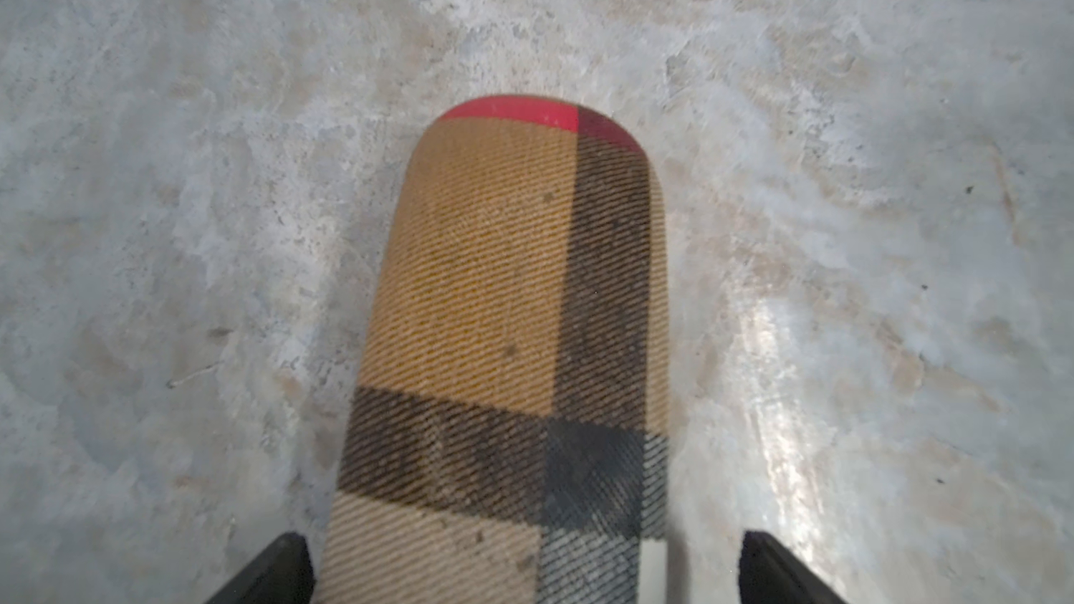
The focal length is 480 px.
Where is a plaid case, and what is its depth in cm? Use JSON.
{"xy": [491, 588], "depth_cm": 7.2}
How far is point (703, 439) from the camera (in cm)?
11.8
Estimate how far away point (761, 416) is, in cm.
12.0
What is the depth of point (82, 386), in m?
0.120
